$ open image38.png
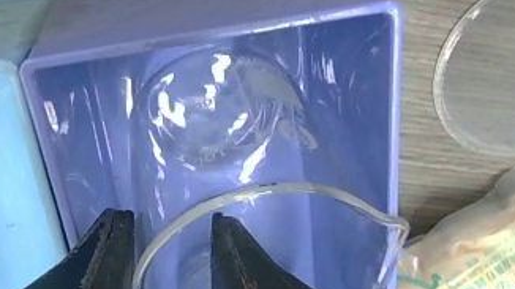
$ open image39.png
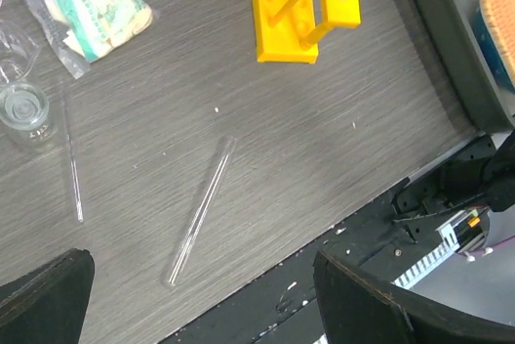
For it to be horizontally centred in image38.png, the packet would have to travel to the left.
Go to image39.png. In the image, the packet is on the left.
